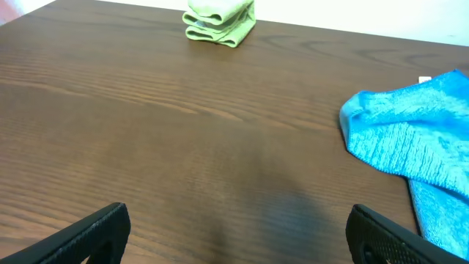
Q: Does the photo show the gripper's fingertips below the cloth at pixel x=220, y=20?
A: Yes.
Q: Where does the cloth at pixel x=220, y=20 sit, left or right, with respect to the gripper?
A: Left.
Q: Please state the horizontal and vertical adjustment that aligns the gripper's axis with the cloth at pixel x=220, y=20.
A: 1.1 in to the left, 2.5 in up.
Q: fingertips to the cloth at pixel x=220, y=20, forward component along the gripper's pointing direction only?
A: Around 15.9 in.
